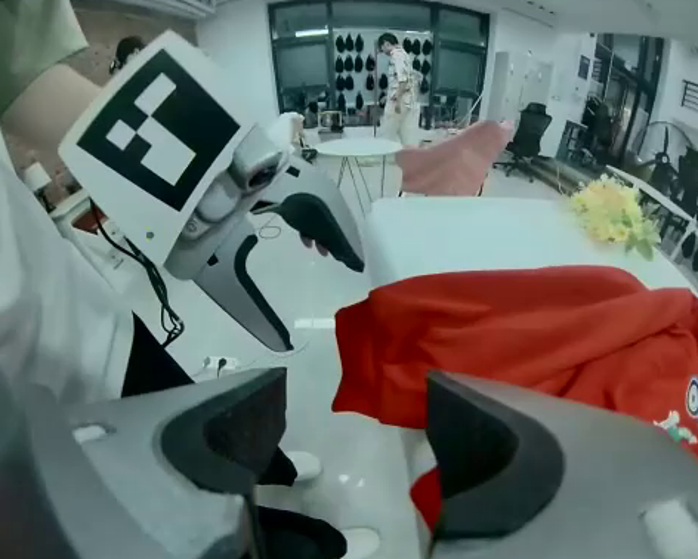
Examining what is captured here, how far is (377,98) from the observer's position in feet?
10.006

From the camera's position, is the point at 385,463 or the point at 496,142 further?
the point at 496,142

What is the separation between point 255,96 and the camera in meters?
2.819

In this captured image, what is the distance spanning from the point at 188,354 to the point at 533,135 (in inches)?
176.06

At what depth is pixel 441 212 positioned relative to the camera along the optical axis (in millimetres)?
306

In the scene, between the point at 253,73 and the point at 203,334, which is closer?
the point at 203,334

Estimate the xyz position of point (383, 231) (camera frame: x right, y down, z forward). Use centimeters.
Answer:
(4.3, -6.0, 27.2)

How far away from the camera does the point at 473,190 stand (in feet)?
4.282

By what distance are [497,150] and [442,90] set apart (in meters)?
3.083

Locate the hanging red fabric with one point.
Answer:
[546, 326]

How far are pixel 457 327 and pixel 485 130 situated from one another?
136.5 cm

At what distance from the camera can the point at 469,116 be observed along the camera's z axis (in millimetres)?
3096

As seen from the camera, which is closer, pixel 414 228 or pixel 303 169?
pixel 303 169

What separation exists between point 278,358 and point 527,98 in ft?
15.060

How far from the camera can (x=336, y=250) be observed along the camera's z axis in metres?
0.194

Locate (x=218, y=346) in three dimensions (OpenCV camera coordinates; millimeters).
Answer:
(-675, 356, 1052)

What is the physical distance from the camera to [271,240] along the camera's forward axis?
1.705 m

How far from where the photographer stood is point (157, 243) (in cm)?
7.8
